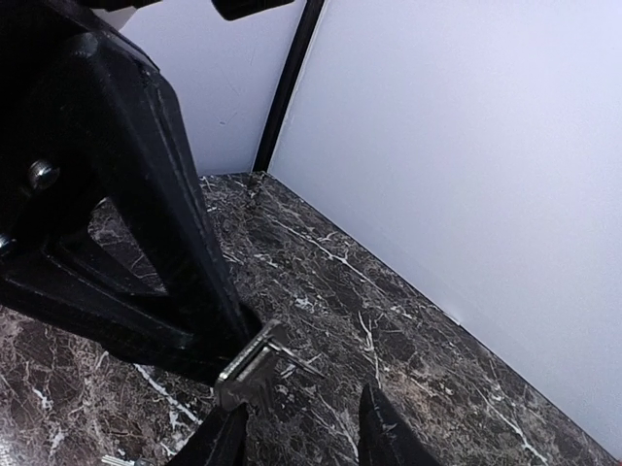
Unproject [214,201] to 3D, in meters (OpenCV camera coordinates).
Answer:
(-0.176, -0.066, 0.655)

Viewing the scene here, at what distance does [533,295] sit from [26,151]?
0.66m

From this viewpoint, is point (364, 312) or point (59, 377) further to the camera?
point (364, 312)

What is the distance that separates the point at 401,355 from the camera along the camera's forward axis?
0.46 meters

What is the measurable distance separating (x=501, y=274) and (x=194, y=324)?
0.61m

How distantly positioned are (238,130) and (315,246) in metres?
0.37

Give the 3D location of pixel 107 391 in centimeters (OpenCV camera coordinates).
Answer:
(-19.9, 16.2, 27.6)

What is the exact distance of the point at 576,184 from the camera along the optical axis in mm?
420

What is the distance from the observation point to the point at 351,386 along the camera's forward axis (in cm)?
39.1

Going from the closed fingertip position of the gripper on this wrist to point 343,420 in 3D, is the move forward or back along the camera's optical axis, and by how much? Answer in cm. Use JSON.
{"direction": "forward", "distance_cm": 25.1}

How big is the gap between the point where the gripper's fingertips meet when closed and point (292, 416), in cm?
28.3

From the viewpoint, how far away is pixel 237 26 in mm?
611

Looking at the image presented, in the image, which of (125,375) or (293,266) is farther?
(293,266)

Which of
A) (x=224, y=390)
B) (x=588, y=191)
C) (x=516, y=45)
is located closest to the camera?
(x=224, y=390)

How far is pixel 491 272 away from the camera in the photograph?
55.0cm

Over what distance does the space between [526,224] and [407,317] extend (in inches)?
10.63

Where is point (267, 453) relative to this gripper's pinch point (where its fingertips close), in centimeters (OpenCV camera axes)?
(-3.5, 17.0, 19.2)

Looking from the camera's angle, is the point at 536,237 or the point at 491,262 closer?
the point at 536,237

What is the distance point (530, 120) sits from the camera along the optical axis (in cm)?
45.6

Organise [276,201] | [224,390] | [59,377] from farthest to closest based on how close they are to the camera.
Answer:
1. [276,201]
2. [59,377]
3. [224,390]

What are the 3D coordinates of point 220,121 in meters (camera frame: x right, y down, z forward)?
(-0.192, -0.264, 0.741)

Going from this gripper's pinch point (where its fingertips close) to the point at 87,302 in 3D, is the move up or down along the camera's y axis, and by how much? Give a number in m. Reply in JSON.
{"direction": "up", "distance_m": 0.036}

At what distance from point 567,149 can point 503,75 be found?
0.17 meters

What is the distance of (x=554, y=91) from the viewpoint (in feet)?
1.36

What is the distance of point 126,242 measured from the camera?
1.542 feet

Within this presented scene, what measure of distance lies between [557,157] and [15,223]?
2.082ft

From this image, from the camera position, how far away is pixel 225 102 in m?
0.72
